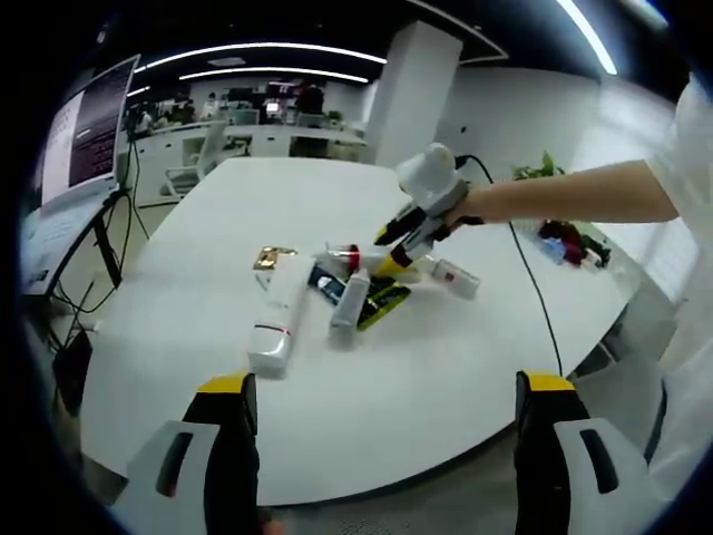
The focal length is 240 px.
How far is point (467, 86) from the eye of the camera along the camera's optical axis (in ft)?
8.005

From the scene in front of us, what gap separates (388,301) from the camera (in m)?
0.338

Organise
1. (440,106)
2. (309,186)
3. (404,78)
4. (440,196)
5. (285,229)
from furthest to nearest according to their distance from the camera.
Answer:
(440,106)
(404,78)
(309,186)
(285,229)
(440,196)

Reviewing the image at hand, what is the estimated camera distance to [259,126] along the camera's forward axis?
220.4cm

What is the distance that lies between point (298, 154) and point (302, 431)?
11.403 ft

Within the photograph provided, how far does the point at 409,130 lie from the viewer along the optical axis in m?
2.465

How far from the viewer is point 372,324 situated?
29.9 centimetres

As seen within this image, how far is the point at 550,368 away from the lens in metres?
0.293

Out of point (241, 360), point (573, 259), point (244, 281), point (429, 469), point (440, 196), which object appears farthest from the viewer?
point (573, 259)

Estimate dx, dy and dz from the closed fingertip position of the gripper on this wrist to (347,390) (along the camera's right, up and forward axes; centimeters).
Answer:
(-3.1, -6.7, 9.3)

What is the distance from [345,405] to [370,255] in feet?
0.703

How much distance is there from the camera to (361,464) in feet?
0.517

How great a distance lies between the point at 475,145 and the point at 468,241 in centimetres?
276.3

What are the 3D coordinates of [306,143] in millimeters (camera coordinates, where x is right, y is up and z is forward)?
(-1044, 1871, 2880)

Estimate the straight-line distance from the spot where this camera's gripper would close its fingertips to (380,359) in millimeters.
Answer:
142

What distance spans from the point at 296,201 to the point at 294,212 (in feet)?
0.224

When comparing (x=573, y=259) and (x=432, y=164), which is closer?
(x=432, y=164)

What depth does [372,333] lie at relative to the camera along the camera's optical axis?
0.286 metres

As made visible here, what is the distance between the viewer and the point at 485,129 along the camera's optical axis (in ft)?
7.899

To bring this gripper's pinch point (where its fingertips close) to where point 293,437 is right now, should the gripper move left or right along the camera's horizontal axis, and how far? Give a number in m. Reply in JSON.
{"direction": "left", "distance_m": 0.074}

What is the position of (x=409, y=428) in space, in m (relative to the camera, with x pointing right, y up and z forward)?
(0.029, -0.152, 0.196)

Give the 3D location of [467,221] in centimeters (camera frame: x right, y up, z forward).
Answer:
(12.2, 7.4, 30.9)

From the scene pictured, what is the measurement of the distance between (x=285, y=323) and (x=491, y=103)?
11.121ft

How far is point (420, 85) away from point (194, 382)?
305.2 centimetres

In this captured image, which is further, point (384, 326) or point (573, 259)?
point (573, 259)

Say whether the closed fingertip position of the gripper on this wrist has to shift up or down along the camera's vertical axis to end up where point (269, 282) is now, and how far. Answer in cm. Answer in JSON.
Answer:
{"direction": "up", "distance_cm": 3.9}

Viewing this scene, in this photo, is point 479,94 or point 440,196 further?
point 479,94
